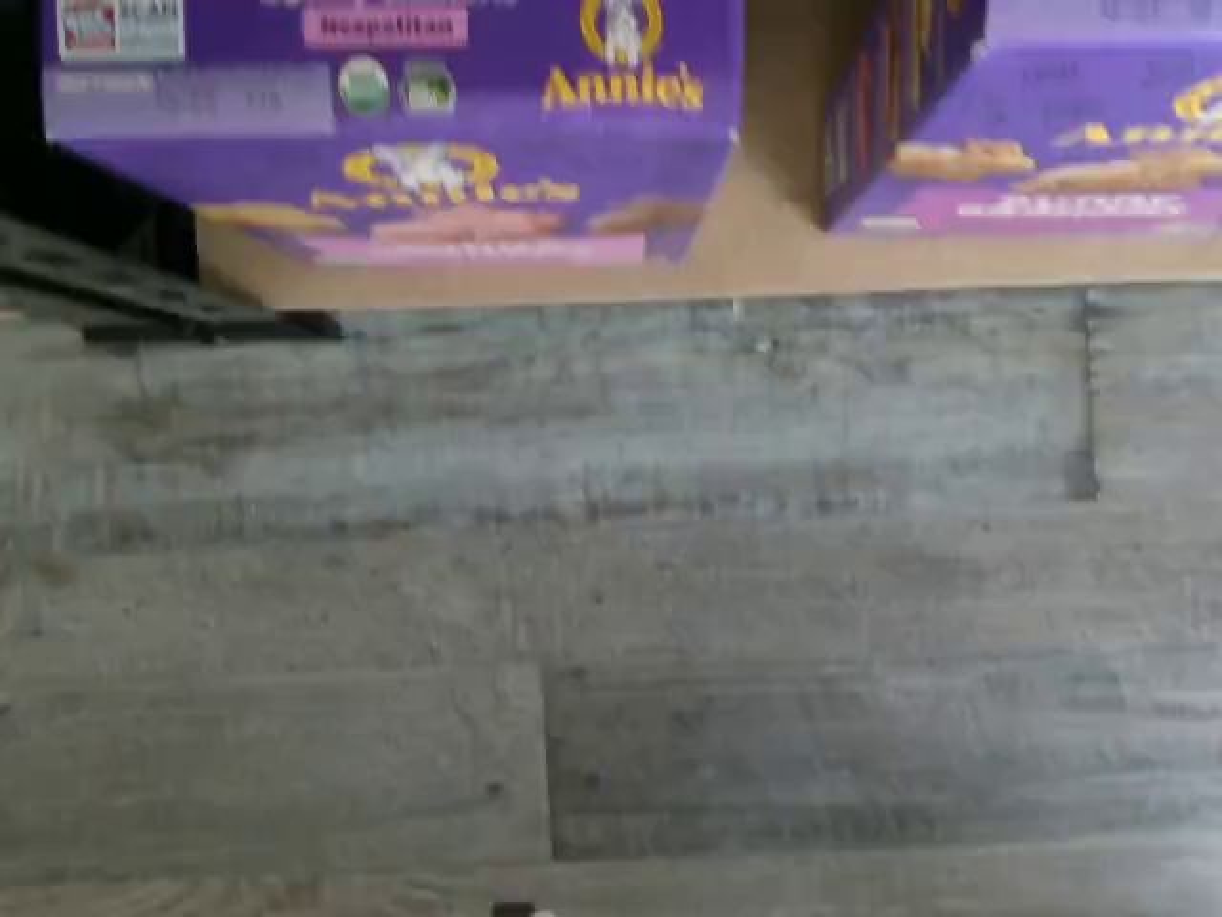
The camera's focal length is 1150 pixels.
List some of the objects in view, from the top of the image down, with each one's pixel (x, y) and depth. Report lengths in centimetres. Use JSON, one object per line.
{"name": "purple snack box", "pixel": [961, 117], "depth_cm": 27.1}
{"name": "purple snack box", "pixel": [367, 132], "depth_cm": 22.8}
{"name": "brown cardboard tray", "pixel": [760, 235], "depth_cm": 42.5}
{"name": "black metal rack", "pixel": [86, 247], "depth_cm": 28.6}

